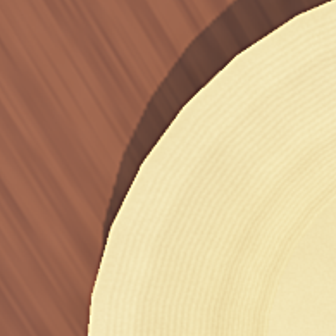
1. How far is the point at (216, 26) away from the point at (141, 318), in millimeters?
68 mm
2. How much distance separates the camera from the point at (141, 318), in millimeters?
215 mm
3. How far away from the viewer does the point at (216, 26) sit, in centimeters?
22 cm
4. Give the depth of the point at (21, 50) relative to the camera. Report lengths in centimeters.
23 cm
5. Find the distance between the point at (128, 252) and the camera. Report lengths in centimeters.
21 cm
